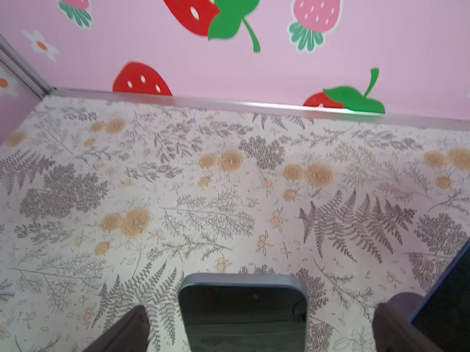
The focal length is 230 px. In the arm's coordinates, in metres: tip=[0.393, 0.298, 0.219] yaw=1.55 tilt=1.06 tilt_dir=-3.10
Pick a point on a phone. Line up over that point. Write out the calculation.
Phone: pixel (245, 313)
Going straight down, the gripper lands at: (266, 327)
Offset right in the picture ≈ -0.011 m
Offset up in the picture ≈ 0.006 m
Picture right, in the arm's axes = (cos(yaw), sin(yaw)) = (cos(1.55), sin(1.55)) = (0.021, 1.000)
Picture up, in the arm's axes = (-sin(yaw), cos(yaw)) = (-1.000, 0.021)
Move = offset right · picture right + offset up · picture up = -0.011 · (0.021, 1.000) + 0.006 · (-1.000, 0.021) = (-0.006, -0.011) m
Goal = tip + move = (0.393, 0.298) + (-0.006, -0.011) = (0.387, 0.287) m
Distance to move = √((-0.006)² + (-0.011)²) = 0.013 m
Lined up already (within 0.02 m)? 0.013 < 0.02, so yes
